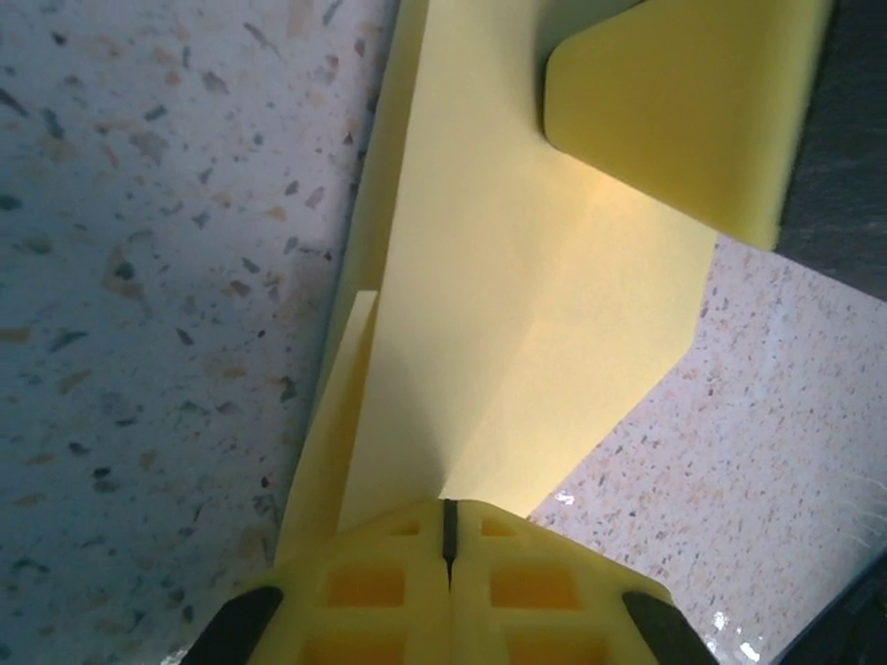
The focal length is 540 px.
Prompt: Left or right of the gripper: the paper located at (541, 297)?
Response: right

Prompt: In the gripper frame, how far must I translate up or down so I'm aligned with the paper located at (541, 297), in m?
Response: 0.034 meters up

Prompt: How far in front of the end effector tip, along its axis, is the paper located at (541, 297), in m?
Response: 0.023 meters

